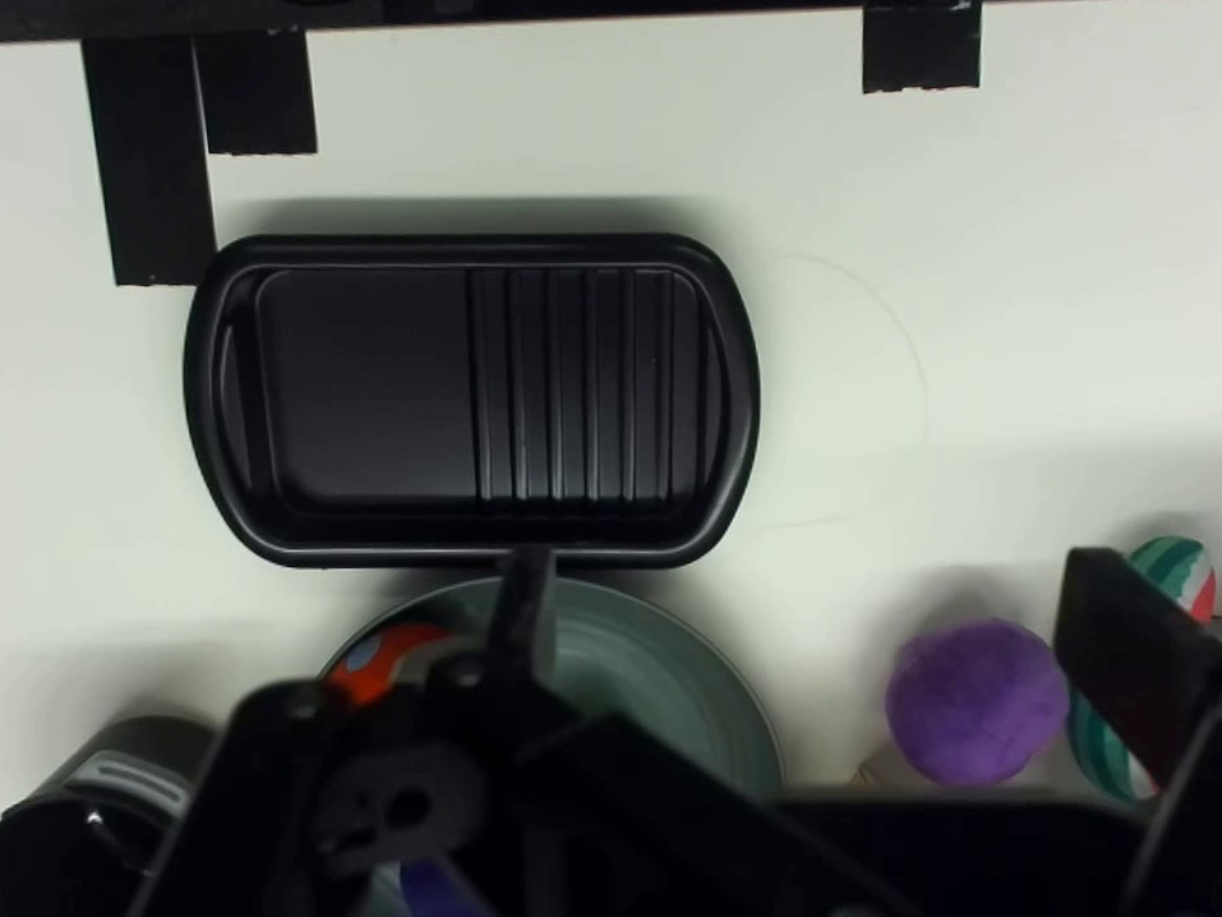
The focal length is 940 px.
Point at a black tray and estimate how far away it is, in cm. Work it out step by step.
Position in the image: (473, 395)
Endpoints: (187, 401), (756, 401)
Apparent size = 756 - 187 = 569 px
True size ≈ 25.5 cm
Depth = focal length * true size / apparent size = 940 * 25.5 / 569 = 42.1 cm
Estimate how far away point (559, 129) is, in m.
0.417
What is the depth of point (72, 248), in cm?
44.1
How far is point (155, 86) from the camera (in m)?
0.419
